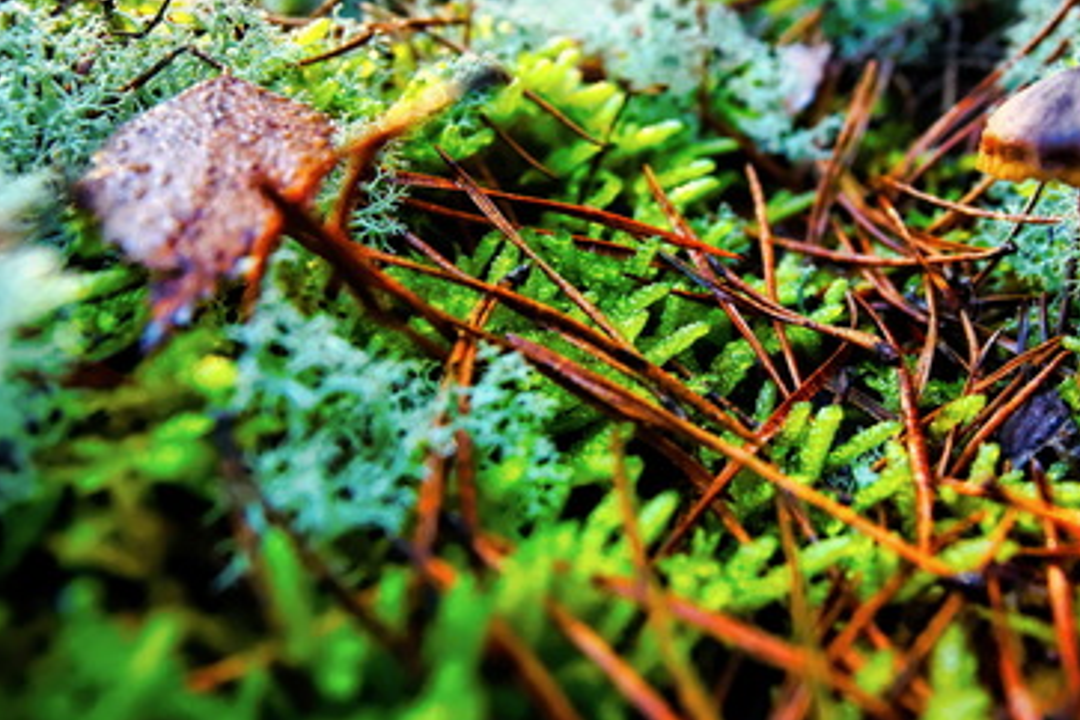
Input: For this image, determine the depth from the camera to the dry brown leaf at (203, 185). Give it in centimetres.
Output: 11.1 cm.
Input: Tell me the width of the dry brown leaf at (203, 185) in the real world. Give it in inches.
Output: 0.9 in.
